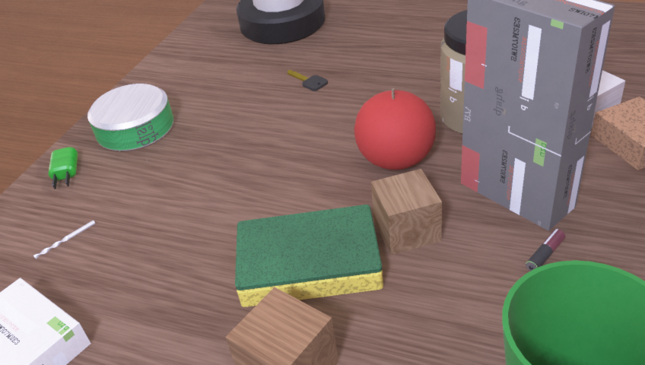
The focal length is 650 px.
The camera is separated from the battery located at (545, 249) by 50.5 cm.
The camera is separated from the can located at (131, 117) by 66.9 cm.
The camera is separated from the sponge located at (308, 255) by 50.5 cm.
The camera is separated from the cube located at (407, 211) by 50.6 cm.
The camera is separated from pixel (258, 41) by 83.0 cm.
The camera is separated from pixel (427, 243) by 53.5 cm.
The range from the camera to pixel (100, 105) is 69.4 cm.
